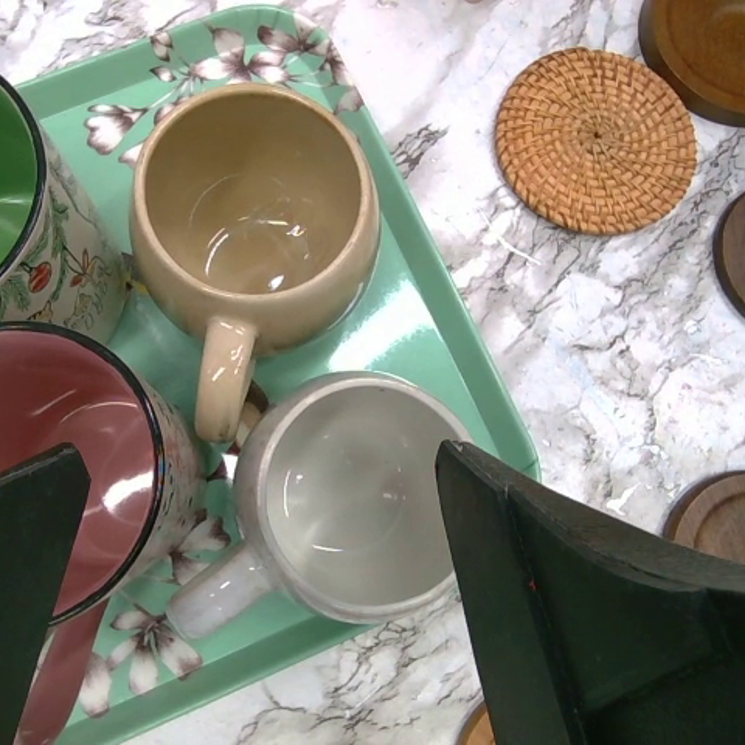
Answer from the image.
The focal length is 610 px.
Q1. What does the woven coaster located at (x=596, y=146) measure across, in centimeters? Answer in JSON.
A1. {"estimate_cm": 10.6}

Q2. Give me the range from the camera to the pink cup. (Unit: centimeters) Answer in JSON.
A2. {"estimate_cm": 20.4}

